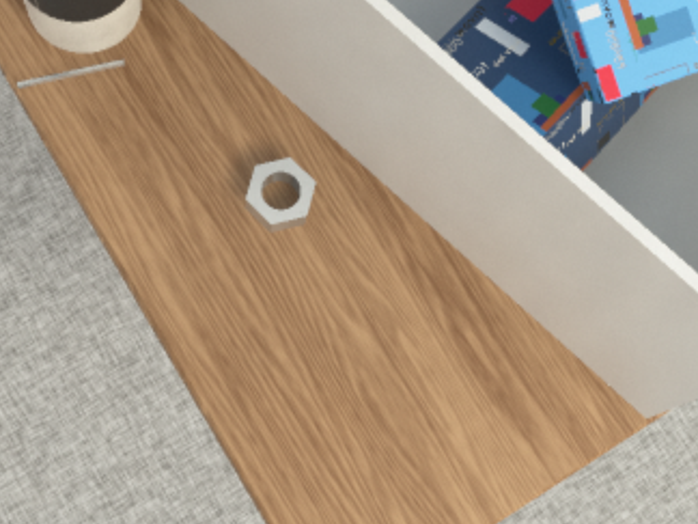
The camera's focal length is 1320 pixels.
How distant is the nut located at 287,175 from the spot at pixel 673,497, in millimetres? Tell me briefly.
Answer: Just about 805 millimeters.
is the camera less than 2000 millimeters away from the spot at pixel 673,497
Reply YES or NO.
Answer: YES
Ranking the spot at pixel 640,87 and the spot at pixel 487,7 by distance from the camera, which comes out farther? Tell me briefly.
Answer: I think the spot at pixel 487,7.
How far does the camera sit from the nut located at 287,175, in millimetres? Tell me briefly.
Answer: 680 millimeters or so.
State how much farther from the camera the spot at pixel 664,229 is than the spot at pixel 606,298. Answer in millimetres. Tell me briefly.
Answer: Close to 108 millimeters.
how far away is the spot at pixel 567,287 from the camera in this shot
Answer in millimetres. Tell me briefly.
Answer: It's roughly 620 millimeters from the lens.
